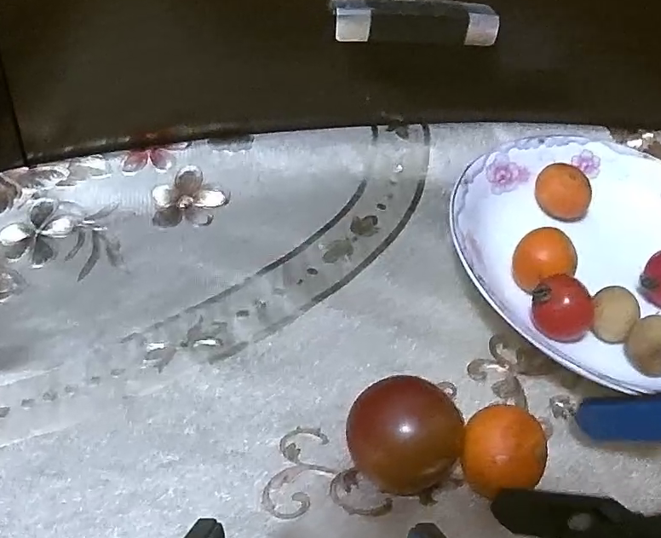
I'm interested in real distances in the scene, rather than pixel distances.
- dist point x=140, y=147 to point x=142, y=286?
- 11 cm.
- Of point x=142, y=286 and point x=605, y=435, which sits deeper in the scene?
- Point x=142, y=286.
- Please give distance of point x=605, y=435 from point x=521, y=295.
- 9 cm.
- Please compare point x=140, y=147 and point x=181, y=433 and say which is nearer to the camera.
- Point x=181, y=433.
